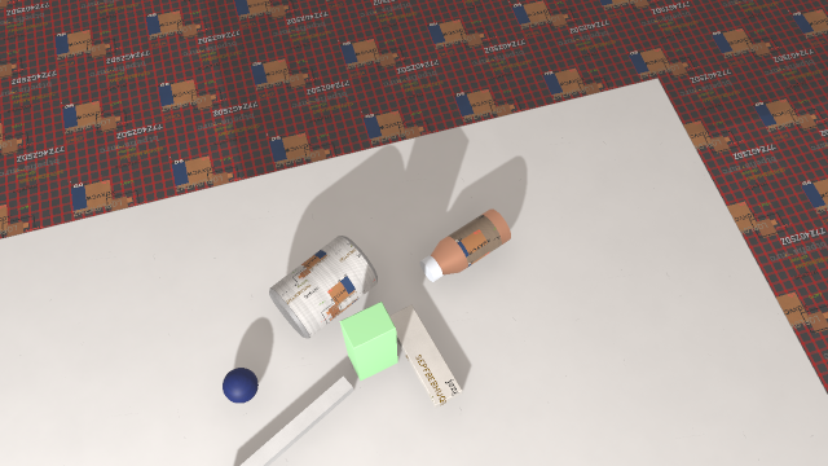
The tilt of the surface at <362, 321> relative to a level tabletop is 0 deg.
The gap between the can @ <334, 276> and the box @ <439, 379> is 3.8 cm.
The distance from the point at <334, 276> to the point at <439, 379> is 16.8 cm.
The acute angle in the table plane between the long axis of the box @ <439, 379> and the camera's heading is 30 deg.
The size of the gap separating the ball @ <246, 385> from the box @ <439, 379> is 16.3 cm.
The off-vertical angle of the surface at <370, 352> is 0 deg.
